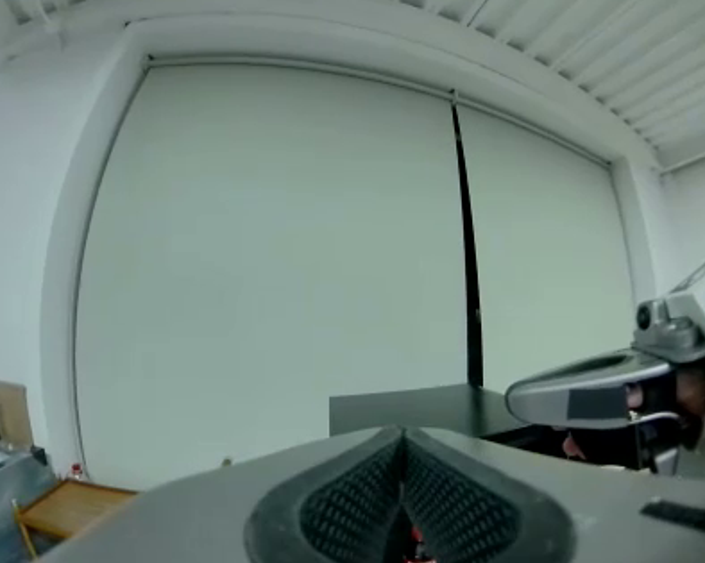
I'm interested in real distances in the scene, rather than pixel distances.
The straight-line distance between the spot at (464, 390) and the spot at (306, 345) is 25.6 inches.
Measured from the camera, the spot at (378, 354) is 44.2 inches away.
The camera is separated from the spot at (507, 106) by 58.3 inches.
